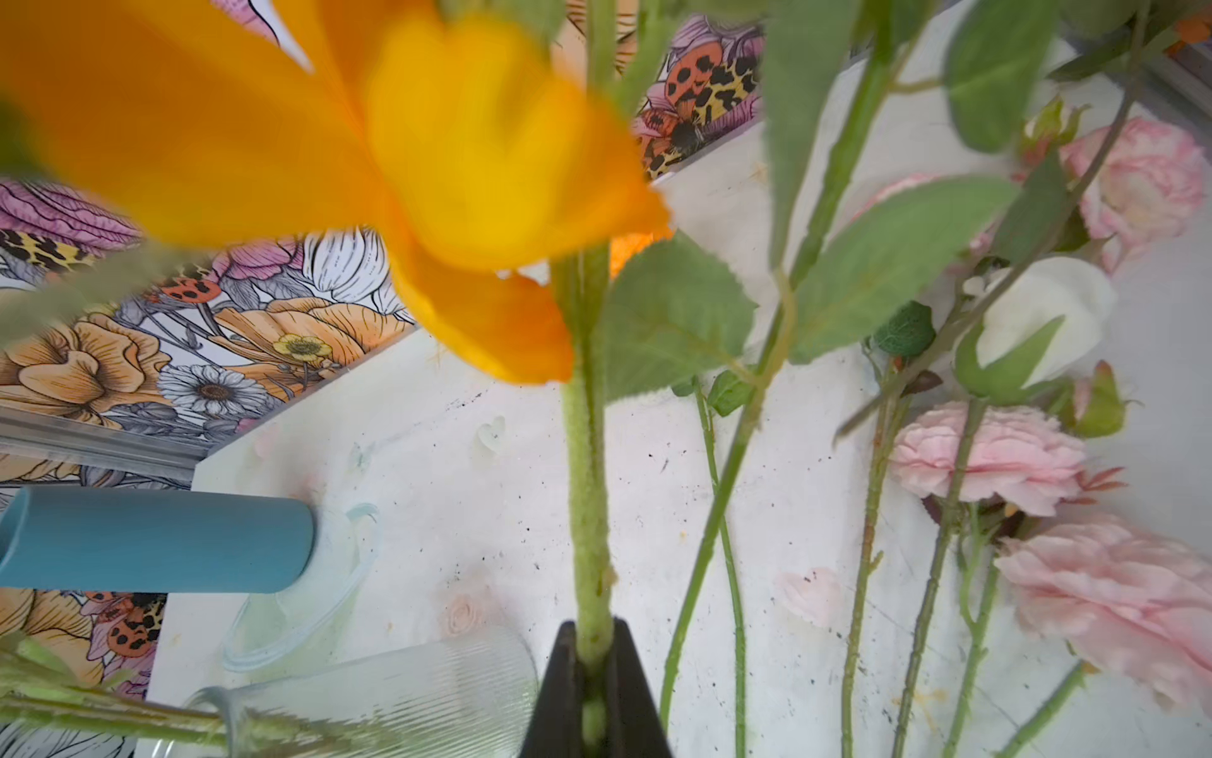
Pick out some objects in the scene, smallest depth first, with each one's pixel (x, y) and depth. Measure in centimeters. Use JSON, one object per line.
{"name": "green flower stem", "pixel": [594, 391], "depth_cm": 7.0}
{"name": "white artificial rose", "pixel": [1078, 290], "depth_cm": 19.1}
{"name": "pink artificial flower", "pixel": [1021, 455], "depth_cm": 20.6}
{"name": "green flower stem", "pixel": [1028, 731], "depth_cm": 20.8}
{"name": "green flower stem", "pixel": [977, 652], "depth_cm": 22.3}
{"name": "green flower stem", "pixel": [949, 520], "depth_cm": 23.4}
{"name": "green flower stem", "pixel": [889, 421], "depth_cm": 26.9}
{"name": "blue cylindrical vase", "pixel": [190, 572], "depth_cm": 40.0}
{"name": "pink artificial flower", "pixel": [261, 260], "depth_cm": 44.3}

